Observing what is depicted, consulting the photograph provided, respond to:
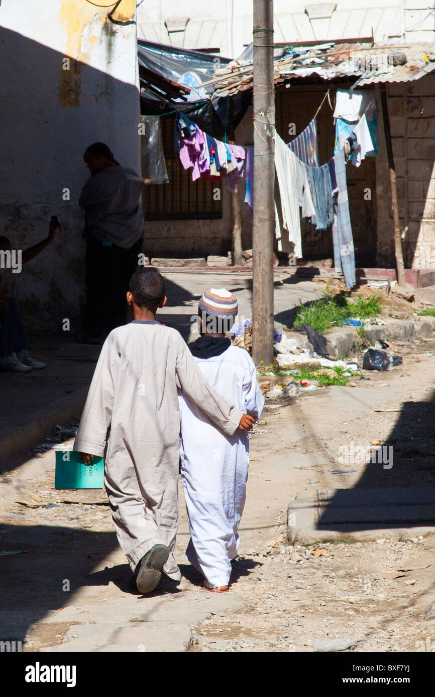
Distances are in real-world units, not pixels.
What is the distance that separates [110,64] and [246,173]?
374 cm

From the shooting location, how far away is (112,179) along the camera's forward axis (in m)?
15.7

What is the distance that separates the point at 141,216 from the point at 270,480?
6.44 metres

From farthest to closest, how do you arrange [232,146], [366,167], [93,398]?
[366,167], [232,146], [93,398]

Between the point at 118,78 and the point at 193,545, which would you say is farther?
the point at 118,78

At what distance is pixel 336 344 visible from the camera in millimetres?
18391

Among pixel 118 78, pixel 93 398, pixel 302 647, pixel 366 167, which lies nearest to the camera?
pixel 302 647

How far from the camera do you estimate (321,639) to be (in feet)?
18.8

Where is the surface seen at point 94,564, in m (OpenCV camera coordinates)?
(-0.59, 1.03, 7.53)

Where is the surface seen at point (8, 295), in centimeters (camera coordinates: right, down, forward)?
(-221, -56, 1677)

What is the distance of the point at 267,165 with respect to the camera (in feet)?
50.4

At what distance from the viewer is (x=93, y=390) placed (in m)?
6.61

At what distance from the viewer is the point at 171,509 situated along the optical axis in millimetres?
6766

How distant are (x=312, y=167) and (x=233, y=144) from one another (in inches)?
217

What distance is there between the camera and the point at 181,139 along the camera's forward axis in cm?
2305

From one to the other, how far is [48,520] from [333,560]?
6.20 feet

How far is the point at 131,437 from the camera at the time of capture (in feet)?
21.6

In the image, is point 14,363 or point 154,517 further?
point 14,363

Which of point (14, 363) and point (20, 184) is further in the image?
point (20, 184)

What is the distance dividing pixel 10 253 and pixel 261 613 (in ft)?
29.9

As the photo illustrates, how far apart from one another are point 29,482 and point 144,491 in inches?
131

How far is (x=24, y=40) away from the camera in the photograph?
1630cm

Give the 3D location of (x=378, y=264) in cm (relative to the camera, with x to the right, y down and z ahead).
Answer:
(276, -145, 2712)
